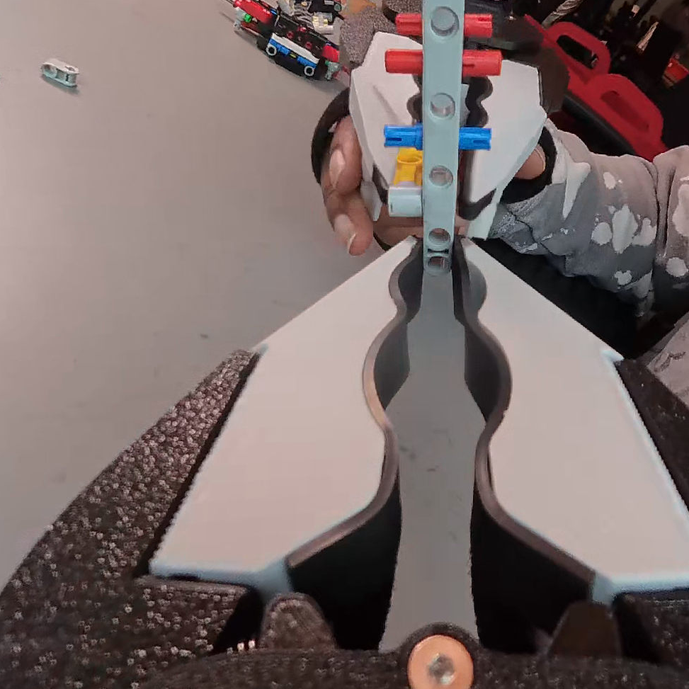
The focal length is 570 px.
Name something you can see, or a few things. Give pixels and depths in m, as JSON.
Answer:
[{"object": "grey lego beam", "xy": [440, 66], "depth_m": 0.109}, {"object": "blue pin", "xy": [475, 139], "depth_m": 0.122}, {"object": "table", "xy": [18, 250], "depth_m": 0.235}]

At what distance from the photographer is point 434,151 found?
0.120 meters

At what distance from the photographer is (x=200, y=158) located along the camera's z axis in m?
0.328

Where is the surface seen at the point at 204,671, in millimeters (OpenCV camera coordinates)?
(-11, 29, 57)

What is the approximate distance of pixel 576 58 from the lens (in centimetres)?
124.3

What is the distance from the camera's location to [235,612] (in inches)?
2.57

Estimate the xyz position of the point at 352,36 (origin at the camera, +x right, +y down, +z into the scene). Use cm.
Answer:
(0.6, -12.0, 21.3)

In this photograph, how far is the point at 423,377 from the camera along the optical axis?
292mm

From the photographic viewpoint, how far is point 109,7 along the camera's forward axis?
39.1 centimetres

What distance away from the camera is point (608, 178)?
360 millimetres

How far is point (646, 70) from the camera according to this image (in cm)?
391.8
